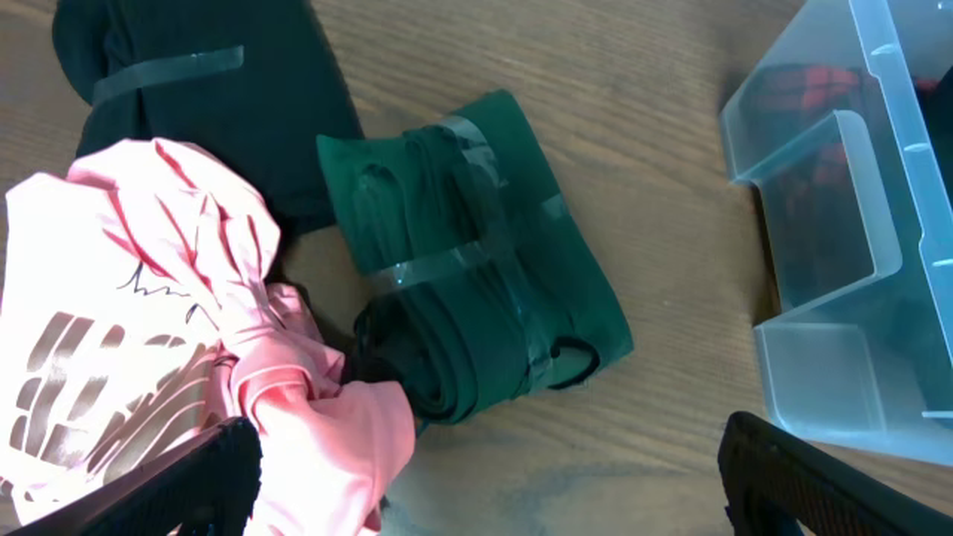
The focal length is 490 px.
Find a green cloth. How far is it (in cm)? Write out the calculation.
Location: (454, 332)
Opposite edges: (434, 127), (503, 400)
Apparent span = √((503 - 434)² + (400 - 127)²) = 282 px
Physical span ≈ 14.6 cm
Depth = focal length · physical span / apparent span = 490 · 14.6 / 282 = 25.4 cm
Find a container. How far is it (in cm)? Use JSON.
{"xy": [828, 148], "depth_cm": 24.6}
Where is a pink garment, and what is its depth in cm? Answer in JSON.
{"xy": [154, 343], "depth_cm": 22.1}
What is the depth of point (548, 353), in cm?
24.7
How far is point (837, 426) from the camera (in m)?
0.239
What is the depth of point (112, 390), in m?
0.214
